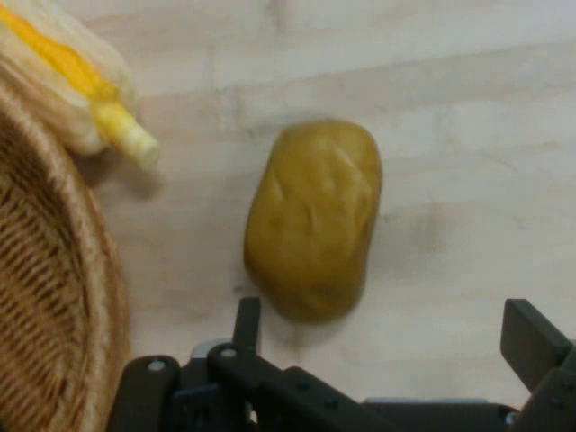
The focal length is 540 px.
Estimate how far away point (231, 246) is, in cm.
27.8
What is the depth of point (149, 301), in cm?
28.1
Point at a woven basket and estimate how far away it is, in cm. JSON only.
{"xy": [63, 292], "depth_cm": 28.0}
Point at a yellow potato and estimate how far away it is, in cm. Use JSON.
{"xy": [315, 206], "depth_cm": 23.1}
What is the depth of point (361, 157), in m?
0.237
